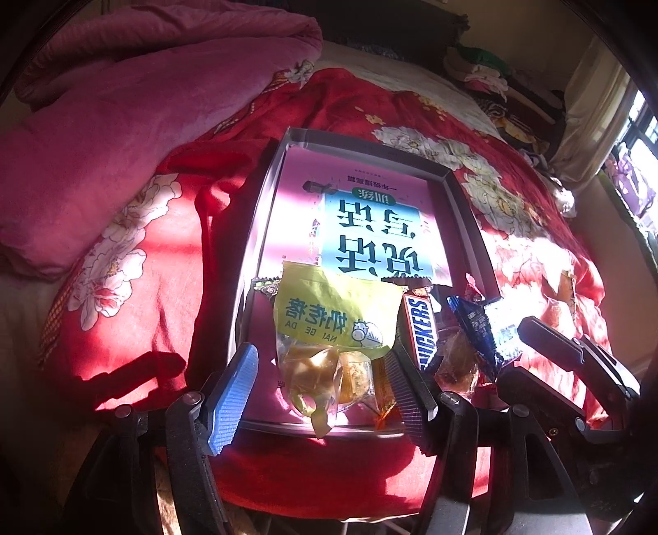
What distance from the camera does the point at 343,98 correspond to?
1.290ft

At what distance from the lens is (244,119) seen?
0.963ft

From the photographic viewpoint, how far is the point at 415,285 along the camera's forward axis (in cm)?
17.0

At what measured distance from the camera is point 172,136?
0.216 m

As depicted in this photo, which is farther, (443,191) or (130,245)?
(443,191)

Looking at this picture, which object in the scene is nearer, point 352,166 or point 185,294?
point 185,294

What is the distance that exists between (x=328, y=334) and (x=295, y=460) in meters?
0.098

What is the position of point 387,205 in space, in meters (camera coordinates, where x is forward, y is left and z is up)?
(0.262, -0.069, 0.083)

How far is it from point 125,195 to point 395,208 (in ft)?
0.969

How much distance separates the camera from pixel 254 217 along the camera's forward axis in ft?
0.603

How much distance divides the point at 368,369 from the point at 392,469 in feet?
0.276

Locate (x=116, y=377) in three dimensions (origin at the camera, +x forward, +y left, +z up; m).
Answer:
(0.136, 0.159, -0.073)

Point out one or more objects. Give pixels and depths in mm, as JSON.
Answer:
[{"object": "yellow bag", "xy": [329, 317], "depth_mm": 114}, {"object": "bed", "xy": [144, 246], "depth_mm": 192}, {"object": "tray", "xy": [464, 205], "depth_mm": 261}]

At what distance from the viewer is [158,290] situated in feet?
0.573

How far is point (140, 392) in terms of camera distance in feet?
0.455

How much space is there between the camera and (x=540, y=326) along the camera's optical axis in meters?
0.115

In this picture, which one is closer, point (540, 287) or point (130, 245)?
point (130, 245)

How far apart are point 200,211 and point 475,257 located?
29.0 cm
